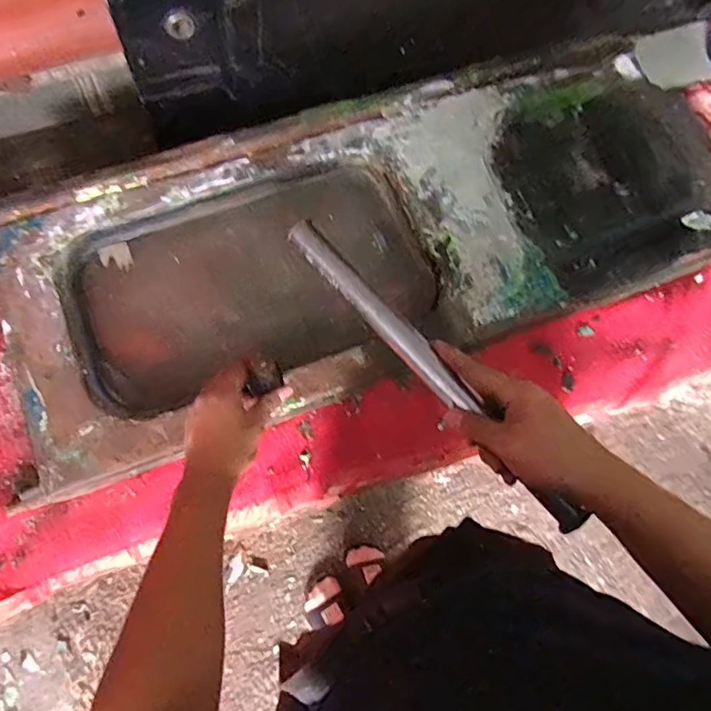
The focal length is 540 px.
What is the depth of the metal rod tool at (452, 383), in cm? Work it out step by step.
Edges: (296, 223), (581, 527)
Actual size across the line of sight ≈ 34.6 cm
Size in the image = √((581 - 296)² + (527 - 223)²) = 417 px
Depth = focal length × actual size / size in the image = 540 × 34.6 / 417 = 44.8 cm
